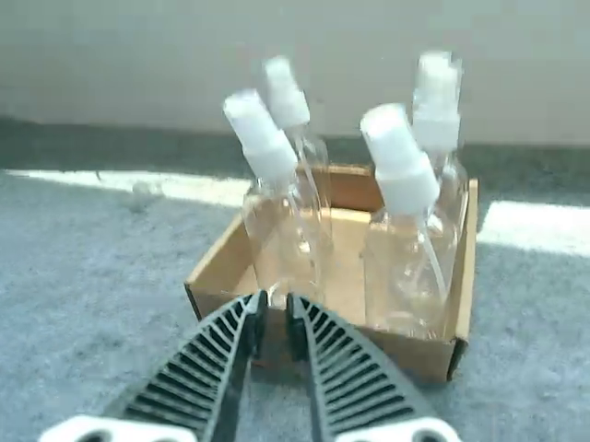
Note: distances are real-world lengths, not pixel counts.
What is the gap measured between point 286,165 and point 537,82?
0.966 ft

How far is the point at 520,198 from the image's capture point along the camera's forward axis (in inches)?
13.45

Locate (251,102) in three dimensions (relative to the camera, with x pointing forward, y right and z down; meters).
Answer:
(0.197, -0.026, -0.056)

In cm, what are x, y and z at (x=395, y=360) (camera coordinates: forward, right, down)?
(21.2, 4.6, 7.1)

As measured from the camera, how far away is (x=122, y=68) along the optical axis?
51.3cm

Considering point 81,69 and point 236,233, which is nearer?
point 236,233

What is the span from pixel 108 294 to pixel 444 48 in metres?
0.355

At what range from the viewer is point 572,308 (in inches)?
9.69

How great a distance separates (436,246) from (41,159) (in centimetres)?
49.2

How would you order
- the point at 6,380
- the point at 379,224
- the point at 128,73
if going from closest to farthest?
the point at 379,224
the point at 6,380
the point at 128,73

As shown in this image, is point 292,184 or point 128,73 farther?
point 128,73

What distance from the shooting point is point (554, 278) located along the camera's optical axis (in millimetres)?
267

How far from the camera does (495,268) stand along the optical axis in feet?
0.917

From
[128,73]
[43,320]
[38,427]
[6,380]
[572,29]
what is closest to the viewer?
[38,427]

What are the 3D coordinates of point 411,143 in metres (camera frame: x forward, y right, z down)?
(0.160, 0.041, -0.030)

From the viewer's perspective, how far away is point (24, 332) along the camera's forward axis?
273 millimetres

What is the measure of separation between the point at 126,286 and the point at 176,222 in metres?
0.079

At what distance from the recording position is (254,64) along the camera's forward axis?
0.456 metres

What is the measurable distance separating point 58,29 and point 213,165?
0.907 ft

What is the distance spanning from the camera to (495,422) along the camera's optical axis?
0.647 ft

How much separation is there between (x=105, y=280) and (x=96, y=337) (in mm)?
55

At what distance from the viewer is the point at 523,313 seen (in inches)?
9.73

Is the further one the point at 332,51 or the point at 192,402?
the point at 332,51
